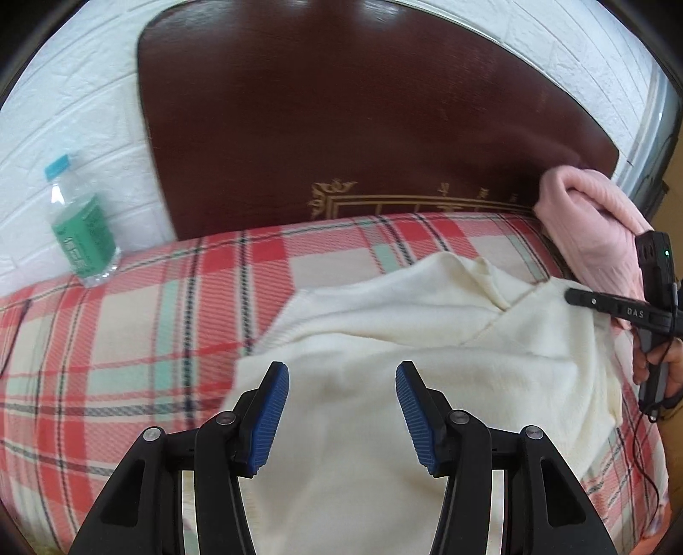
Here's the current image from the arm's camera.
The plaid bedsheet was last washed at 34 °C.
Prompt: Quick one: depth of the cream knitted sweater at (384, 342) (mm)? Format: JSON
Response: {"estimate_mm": 172}

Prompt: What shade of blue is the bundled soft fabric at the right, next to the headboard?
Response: It's pink, not blue.

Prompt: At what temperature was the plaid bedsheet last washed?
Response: The plaid bedsheet was last washed at 34 °C.

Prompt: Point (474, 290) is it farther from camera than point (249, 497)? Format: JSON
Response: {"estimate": true}

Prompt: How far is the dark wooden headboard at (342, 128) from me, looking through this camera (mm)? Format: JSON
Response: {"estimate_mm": 210}

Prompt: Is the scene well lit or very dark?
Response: Well lit

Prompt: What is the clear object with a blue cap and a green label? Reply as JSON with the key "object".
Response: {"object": "plastic bottle"}

